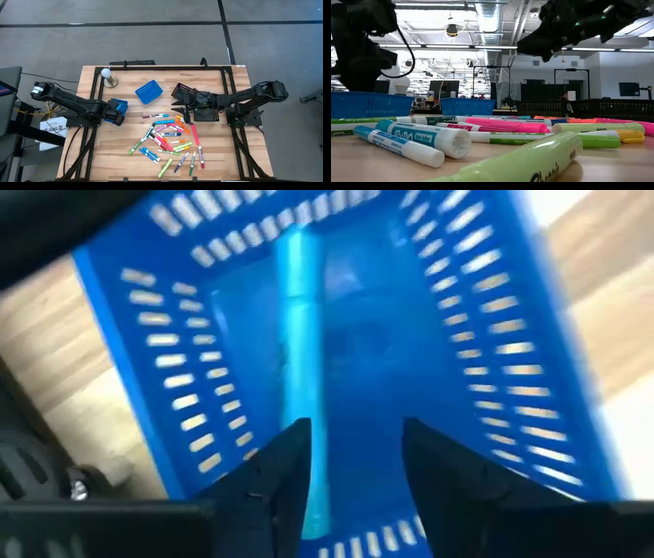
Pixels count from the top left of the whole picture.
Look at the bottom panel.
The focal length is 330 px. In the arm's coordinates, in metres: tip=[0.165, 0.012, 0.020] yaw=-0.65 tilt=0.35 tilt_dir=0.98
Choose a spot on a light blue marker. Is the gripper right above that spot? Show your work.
Light blue marker: at (298, 333)
Spot straight below the gripper: (354, 420)
Gap right in the picture ≈ -0.022 m
Gap up in the picture ≈ 0.036 m
Picture right, in the arm's axes = (cos(yaw), sin(yaw)) = (cos(-0.65), sin(-0.65)) = (0.796, -0.605)
Picture up, in the arm's axes = (-sin(yaw), cos(yaw)) = (0.605, 0.796)
Move = gap right · picture right + gap up · picture up = -0.022 · (0.796, -0.605) + 0.036 · (0.605, 0.796) = (0.004, 0.042) m
New position = tip + move = (0.165, 0.012) + (0.004, 0.042) = (0.169, 0.054) m
Length of the move = √(0.004² + 0.042²) = 0.042 m
Lined up (within 0.02 m)? 0.042 ≥ 0.02, so no
